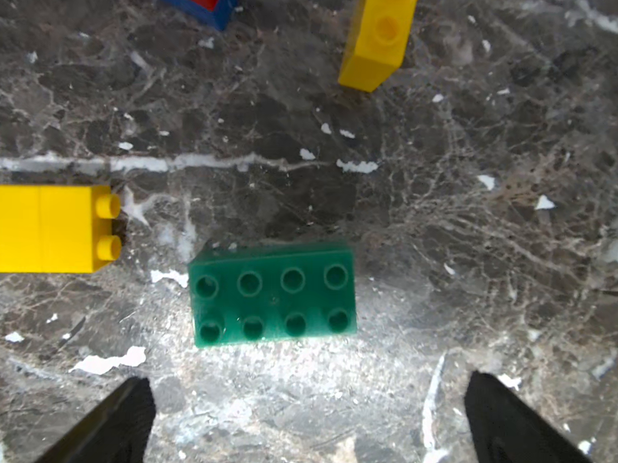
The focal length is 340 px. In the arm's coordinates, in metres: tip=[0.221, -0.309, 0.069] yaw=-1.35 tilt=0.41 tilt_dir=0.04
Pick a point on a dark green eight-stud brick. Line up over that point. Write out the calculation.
Dark green eight-stud brick: pixel (273, 292)
Spot straight below the gripper: (297, 333)
Gap right in the picture ≈ -0.009 m
Gap up in the picture ≈ 0.014 m
Picture right, in the arm's axes = (cos(yaw), sin(yaw)) = (cos(-1.35), sin(-1.35)) = (0.219, -0.976)
Picture up, in the arm's axes = (-sin(yaw), cos(yaw)) = (0.976, 0.219)
Move = gap right * picture right + gap up * picture up = -0.009 * (0.219, -0.976) + 0.014 * (0.976, 0.219) = (0.012, 0.012) m
Goal = tip + move = (0.221, -0.309) + (0.012, 0.012) = (0.233, -0.297) m
Length of the move = sqrt(0.012^2 + 0.012^2) = 0.017 m
Lined up to begin with (within 0.02 m)? 0.017 < 0.02, so yes
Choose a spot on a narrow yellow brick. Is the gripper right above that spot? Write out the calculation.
Narrow yellow brick: pixel (382, 20)
Spot straight below the gripper: (297, 333)
Gap right in the picture ≈ 0.026 m
Gap up in the picture ≈ 0.101 m
Picture right, in the arm's axes = (cos(yaw), sin(yaw)) = (cos(-1.35), sin(-1.35)) = (0.219, -0.976)
Picture up, in the arm's axes = (-sin(yaw), cos(yaw)) = (0.976, 0.219)
Move = gap right * picture right + gap up * picture up = 0.026 * (0.219, -0.976) + 0.101 * (0.976, 0.219) = (0.104, -0.003) m
Goal = tip + move = (0.221, -0.309) + (0.104, -0.003) = (0.325, -0.312) m
Length of the move = sqrt(0.104^2 + (-0.003)^2) = 0.104 m
Lined up (within 0.02 m)? 0.104 >= 0.02, so no
